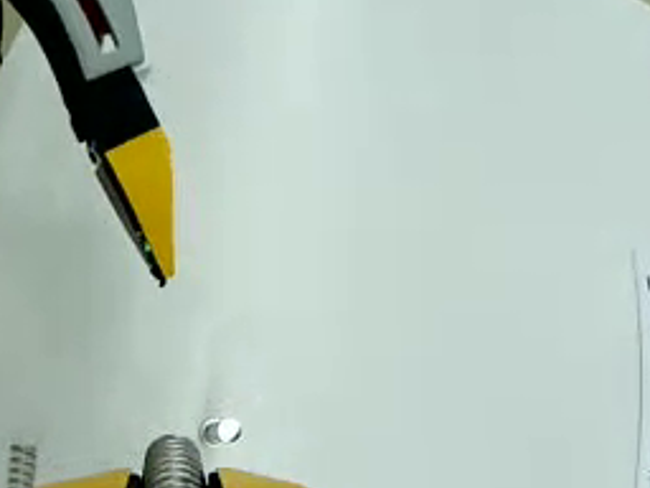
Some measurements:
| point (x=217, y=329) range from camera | 33.1 cm |
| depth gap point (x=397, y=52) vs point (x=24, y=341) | 22.5 cm |
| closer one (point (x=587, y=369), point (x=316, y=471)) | Point (x=316, y=471) |
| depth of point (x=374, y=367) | 36.6 cm |
